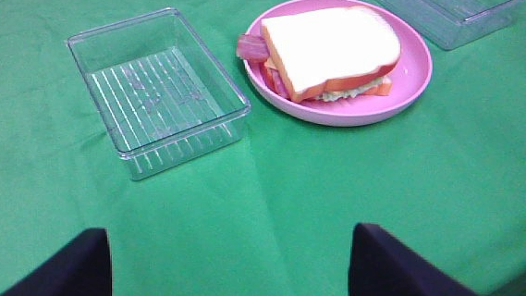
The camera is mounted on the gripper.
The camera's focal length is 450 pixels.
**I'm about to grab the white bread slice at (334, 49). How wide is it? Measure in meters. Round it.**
0.14 m

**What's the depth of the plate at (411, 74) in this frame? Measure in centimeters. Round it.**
52 cm

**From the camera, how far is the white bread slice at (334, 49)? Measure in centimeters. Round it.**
49 cm

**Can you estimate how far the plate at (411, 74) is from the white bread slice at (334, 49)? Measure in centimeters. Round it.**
10 cm

